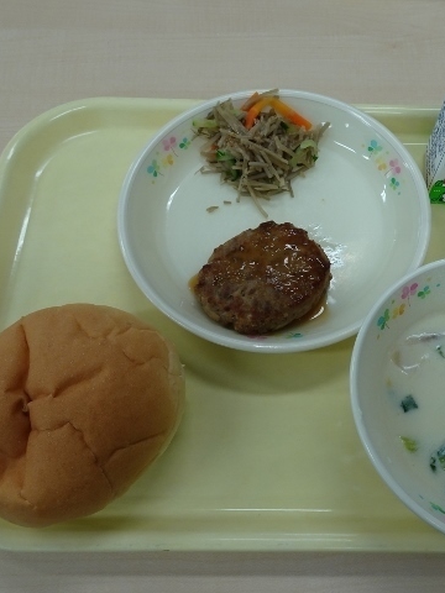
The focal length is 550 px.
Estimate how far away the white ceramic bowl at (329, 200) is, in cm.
31.6
